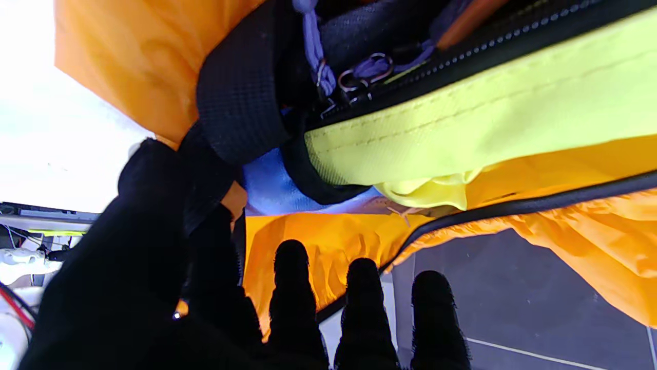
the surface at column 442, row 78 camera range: 8.0cm
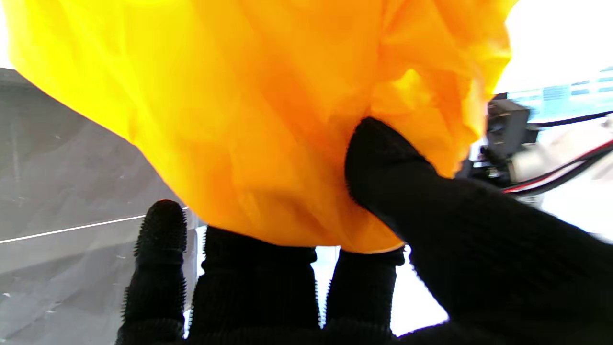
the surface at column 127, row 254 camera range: 47.5cm
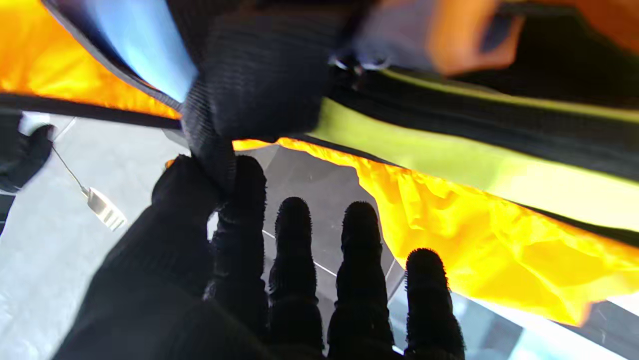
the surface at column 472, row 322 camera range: 40.1cm
